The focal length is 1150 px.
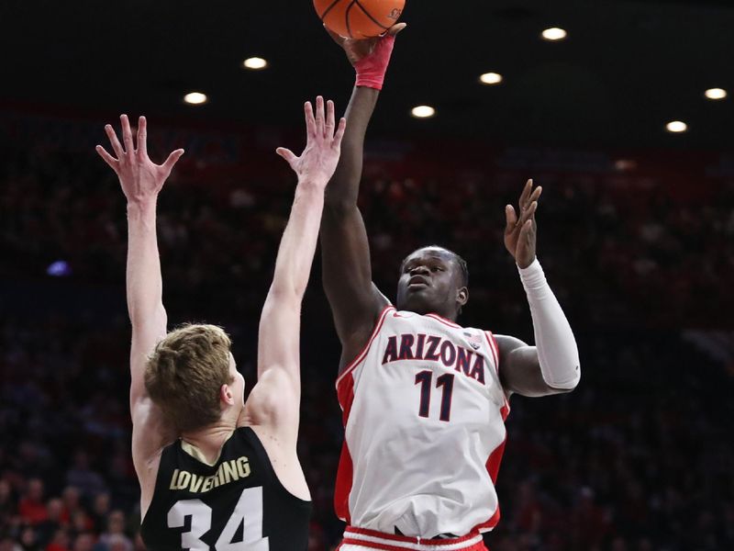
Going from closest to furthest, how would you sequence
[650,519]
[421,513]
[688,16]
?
1. [421,513]
2. [688,16]
3. [650,519]

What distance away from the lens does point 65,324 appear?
48.6 feet

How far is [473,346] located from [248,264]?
1121 centimetres

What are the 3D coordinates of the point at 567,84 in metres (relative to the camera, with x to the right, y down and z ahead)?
(2.48, -2.37, 14.22)

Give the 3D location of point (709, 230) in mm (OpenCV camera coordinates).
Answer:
(5168, -671, 17344)

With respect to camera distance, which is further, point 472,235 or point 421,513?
point 472,235

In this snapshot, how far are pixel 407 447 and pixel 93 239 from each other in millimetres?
11320

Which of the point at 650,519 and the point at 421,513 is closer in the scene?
the point at 421,513

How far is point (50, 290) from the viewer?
581 inches

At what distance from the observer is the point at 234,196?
1634cm

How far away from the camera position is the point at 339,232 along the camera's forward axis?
15.3 feet

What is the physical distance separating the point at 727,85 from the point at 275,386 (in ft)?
40.3

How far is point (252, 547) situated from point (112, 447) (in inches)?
422

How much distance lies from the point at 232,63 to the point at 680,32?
5.18 m

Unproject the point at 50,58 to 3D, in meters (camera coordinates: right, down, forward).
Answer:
(-3.83, -2.62, 13.90)

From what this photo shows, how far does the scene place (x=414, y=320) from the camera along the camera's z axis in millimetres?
4707

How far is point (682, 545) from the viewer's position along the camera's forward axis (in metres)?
14.5

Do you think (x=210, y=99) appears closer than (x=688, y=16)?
No

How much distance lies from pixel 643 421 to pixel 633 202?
333 cm

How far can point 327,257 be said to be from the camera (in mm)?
4684

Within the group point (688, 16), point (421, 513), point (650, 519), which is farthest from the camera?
point (650, 519)

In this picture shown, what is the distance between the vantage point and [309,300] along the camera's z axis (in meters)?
15.1

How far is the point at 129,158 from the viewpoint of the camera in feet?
12.3
